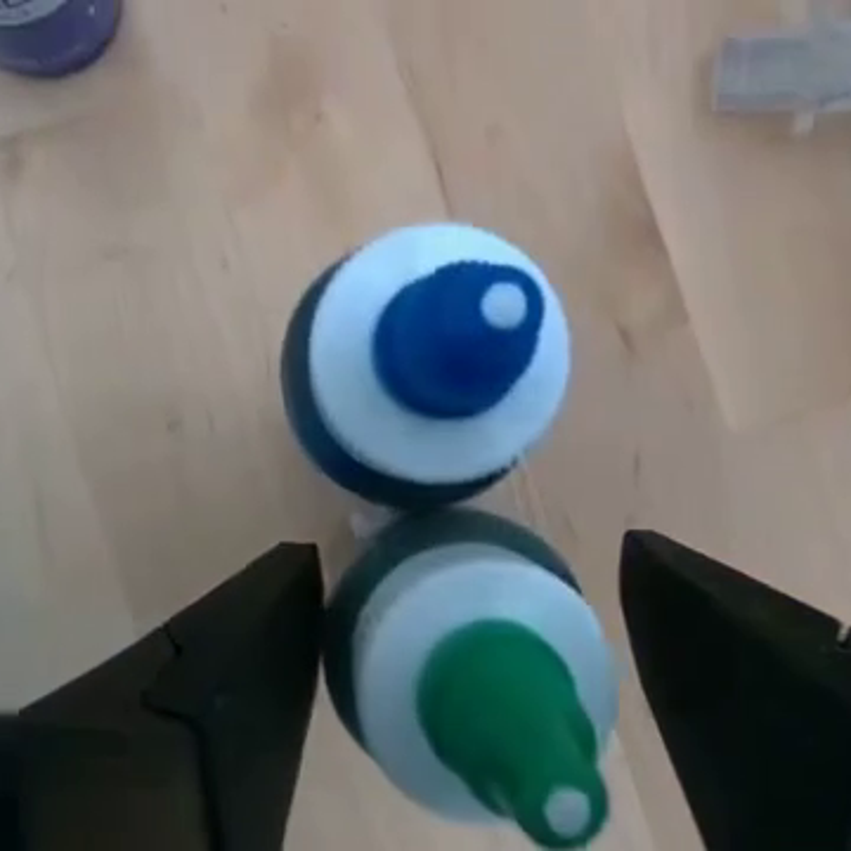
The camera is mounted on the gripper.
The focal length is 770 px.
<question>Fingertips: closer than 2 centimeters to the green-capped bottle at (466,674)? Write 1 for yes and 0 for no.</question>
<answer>0</answer>
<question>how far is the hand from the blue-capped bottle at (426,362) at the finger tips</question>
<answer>4.5 centimeters</answer>
